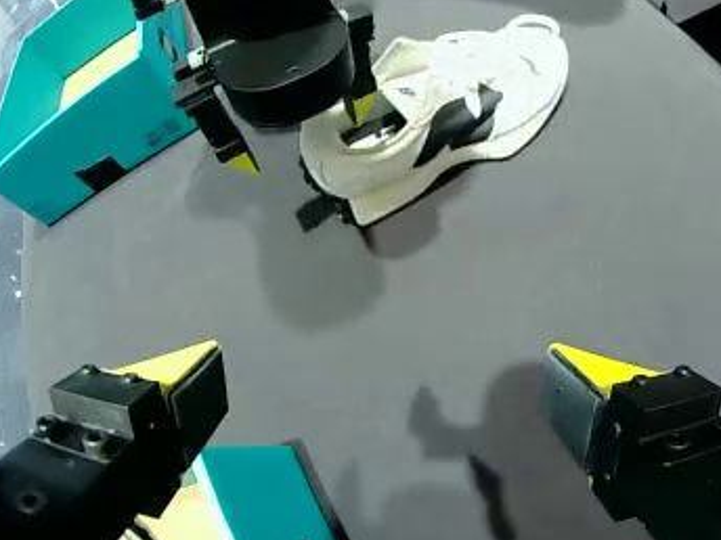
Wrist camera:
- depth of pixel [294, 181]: 45.7 centimetres.
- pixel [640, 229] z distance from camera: 34.4 centimetres.
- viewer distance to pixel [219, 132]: 28.2 centimetres.
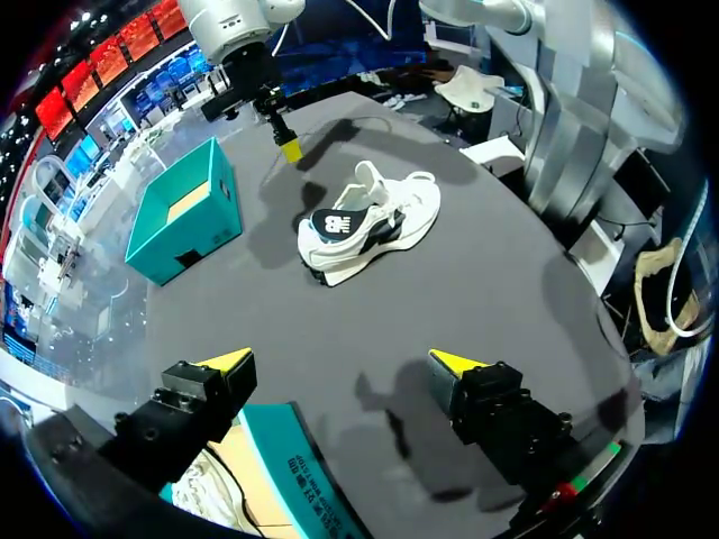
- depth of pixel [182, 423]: 4.5 centimetres.
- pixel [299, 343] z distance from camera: 37.4 centimetres.
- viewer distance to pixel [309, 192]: 54.7 centimetres.
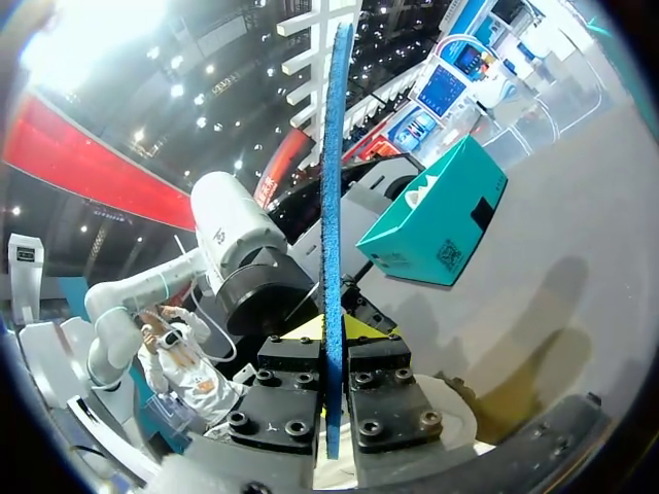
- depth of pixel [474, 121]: 457.3 centimetres.
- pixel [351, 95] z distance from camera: 676.6 centimetres.
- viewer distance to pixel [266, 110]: 565.2 centimetres.
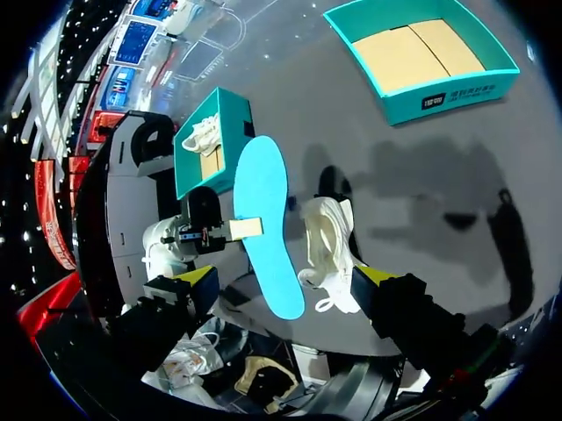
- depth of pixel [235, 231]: 22.9 centimetres.
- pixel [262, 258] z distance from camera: 23.5 centimetres.
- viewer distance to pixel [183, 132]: 67.8 centimetres.
